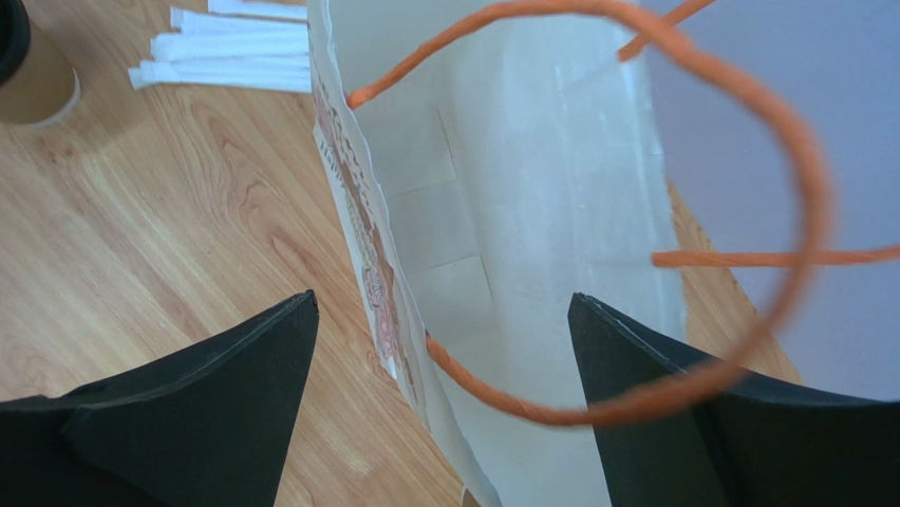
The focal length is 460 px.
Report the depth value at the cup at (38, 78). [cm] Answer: 28.5 centimetres
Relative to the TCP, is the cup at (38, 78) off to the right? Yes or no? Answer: no
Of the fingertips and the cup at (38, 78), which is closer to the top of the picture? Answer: the cup at (38, 78)
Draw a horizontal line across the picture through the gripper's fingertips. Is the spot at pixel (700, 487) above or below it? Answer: below
